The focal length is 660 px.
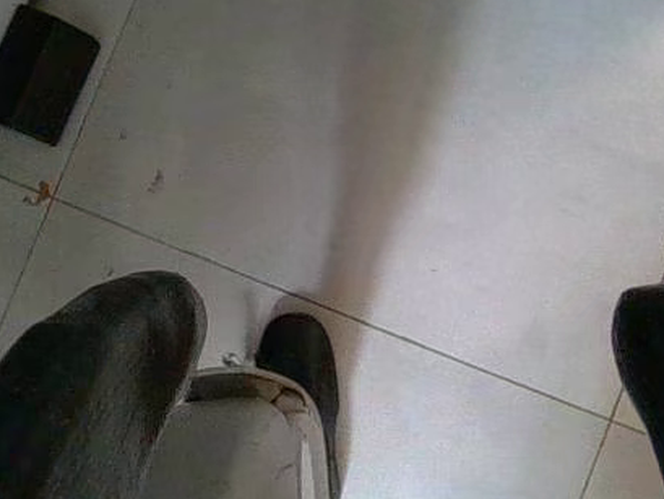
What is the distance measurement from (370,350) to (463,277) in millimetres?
113

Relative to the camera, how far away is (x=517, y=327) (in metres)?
0.63

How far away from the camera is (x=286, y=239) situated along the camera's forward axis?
0.63 meters

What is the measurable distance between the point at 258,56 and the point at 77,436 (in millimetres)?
603

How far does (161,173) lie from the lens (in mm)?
634

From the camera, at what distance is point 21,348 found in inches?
2.90

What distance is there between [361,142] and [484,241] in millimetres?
151

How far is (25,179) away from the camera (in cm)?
64.0

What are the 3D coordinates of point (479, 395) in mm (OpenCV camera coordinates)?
(142, 140, 629)

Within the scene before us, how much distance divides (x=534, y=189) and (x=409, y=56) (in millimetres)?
175

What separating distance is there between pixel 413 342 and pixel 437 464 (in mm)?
119

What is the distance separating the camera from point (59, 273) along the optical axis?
63.9 centimetres

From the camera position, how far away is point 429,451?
63.0cm

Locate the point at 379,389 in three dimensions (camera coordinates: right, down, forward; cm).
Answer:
(4.5, 13.3, 63.0)

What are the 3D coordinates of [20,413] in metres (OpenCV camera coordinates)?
(-0.029, 0.015, 0.062)

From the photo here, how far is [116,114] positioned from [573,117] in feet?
1.45

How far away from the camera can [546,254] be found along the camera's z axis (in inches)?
24.69

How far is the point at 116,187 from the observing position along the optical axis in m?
0.64
